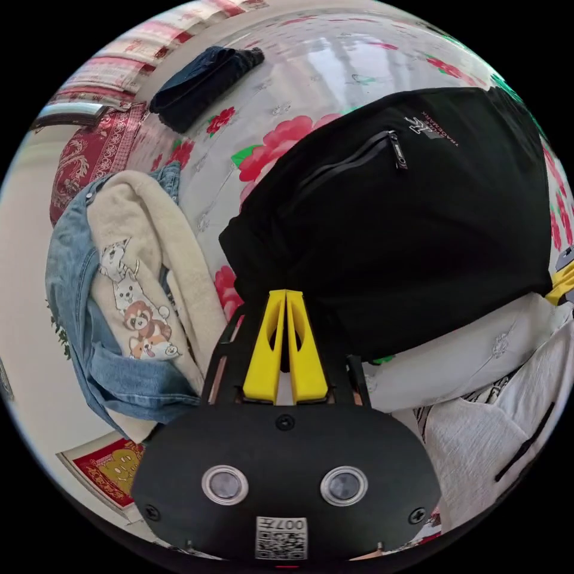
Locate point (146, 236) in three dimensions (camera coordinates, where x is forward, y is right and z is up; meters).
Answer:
(0.277, -0.311, 0.121)

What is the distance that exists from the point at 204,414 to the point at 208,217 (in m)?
0.327

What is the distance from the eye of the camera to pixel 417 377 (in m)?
0.161

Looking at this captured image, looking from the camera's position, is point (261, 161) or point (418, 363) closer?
point (418, 363)

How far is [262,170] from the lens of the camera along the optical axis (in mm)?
229

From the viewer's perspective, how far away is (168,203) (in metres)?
0.286

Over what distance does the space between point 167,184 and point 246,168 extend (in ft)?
0.814

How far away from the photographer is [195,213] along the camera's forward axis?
299 millimetres

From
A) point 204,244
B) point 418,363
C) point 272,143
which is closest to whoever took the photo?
point 418,363

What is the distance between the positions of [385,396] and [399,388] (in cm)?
2.3

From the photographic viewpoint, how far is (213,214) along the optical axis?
278 millimetres

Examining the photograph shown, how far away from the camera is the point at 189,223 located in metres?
0.310

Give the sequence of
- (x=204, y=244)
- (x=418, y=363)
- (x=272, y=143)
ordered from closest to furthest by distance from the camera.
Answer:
(x=418, y=363)
(x=272, y=143)
(x=204, y=244)

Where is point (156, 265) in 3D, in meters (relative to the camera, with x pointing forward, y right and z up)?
(0.297, -0.287, 0.058)

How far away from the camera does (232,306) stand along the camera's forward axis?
277 mm

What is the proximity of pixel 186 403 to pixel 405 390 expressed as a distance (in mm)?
376

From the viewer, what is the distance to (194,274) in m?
0.268

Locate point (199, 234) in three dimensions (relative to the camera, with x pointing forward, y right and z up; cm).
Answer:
(29.7, -17.7, 11.4)

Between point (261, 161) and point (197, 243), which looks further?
point (197, 243)

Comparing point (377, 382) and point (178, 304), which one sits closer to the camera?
point (377, 382)

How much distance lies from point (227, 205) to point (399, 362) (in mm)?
354

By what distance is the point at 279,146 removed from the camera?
21.3 centimetres

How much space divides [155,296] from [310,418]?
1.125 feet
